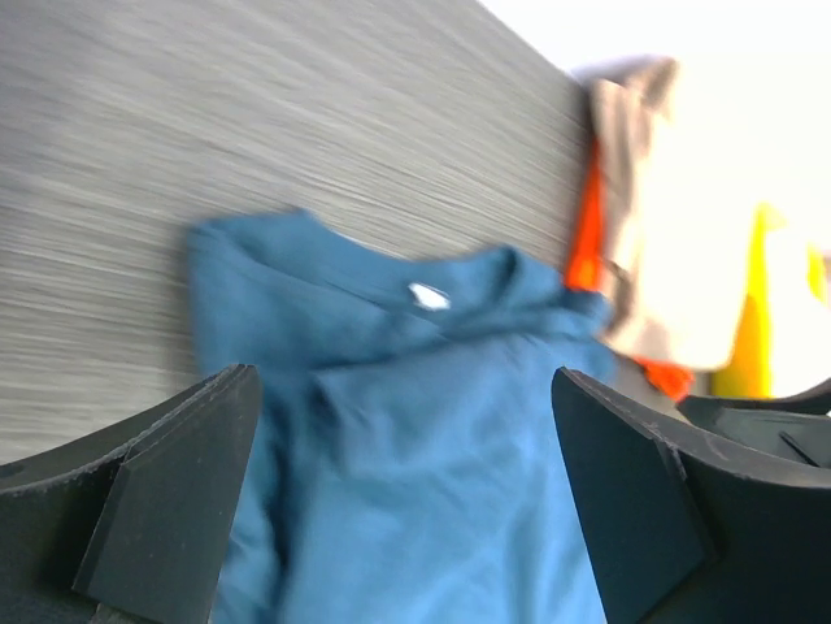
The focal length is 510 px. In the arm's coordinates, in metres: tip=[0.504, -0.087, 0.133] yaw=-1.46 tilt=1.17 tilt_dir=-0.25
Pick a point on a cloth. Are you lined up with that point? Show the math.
Cloth: at (679, 200)
Where the gripper would land, going straight down: (249, 384)
Gap right in the image ≈ 0.345 m
Gap up in the image ≈ 0.159 m
Image right, in the arm's axes = (cos(yaw), sin(yaw)) = (cos(-1.46), sin(-1.46)) = (0.111, -0.994)
Image up, in the arm's axes = (-sin(yaw), cos(yaw)) = (0.994, 0.111)
Move = gap right · image right + gap up · image up = 0.345 · (0.111, -0.994) + 0.159 · (0.994, 0.111) = (0.196, -0.325) m
Target = tip + move = (0.504, -0.087) + (0.196, -0.325) = (0.700, -0.412) m
Distance to move = √(0.196² + (-0.325)²) = 0.380 m
Lined up (within 0.02 m)? 0.380 ≥ 0.02, so no
